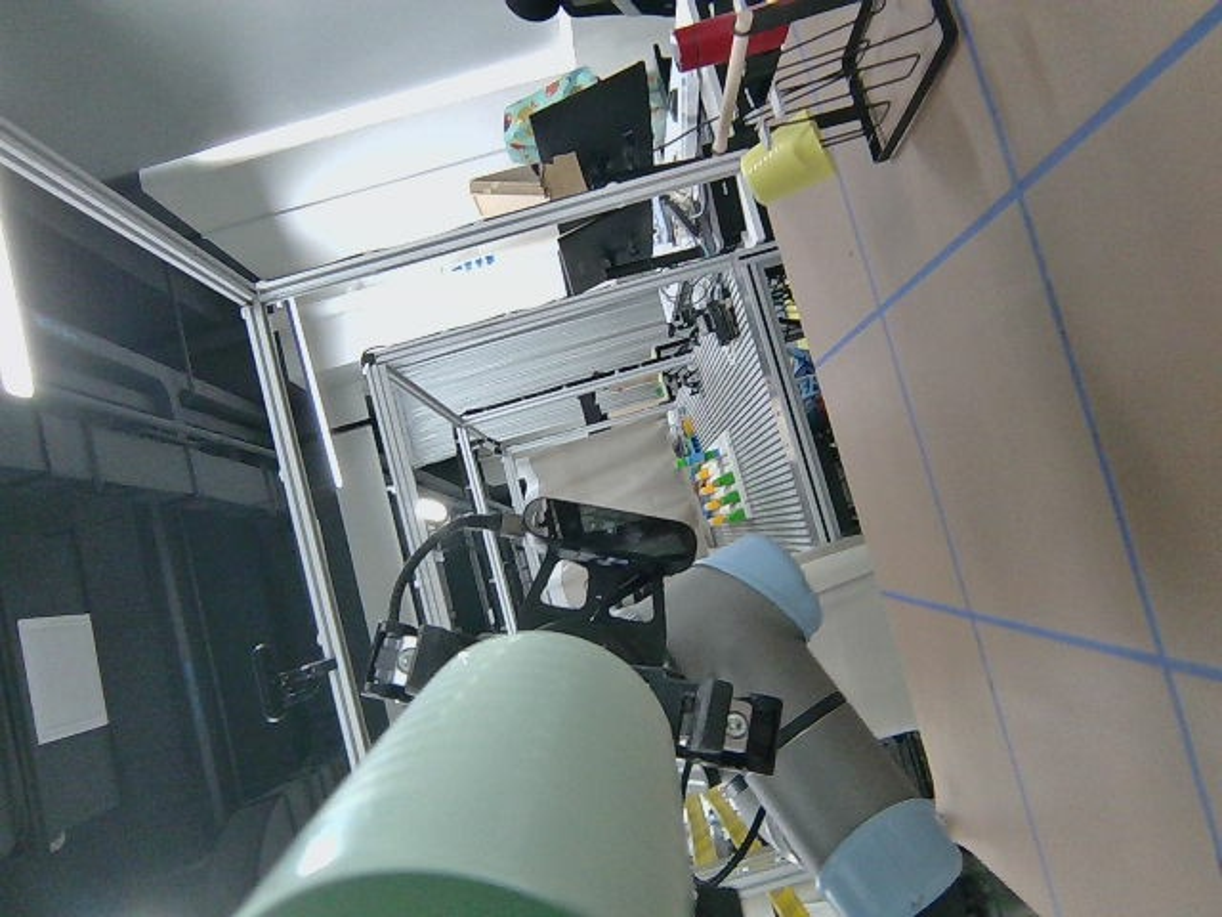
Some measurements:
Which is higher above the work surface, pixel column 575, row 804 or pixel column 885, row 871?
pixel column 575, row 804
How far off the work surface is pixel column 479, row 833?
41.8 centimeters
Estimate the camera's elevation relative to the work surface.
39.0 centimeters
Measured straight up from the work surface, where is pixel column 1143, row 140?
0.0 centimeters
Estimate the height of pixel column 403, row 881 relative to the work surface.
42.7 centimeters
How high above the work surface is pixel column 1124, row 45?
0.0 centimeters
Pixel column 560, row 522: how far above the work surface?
42.1 centimeters
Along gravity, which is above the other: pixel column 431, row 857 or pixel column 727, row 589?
pixel column 431, row 857
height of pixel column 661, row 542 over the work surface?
37.6 centimeters
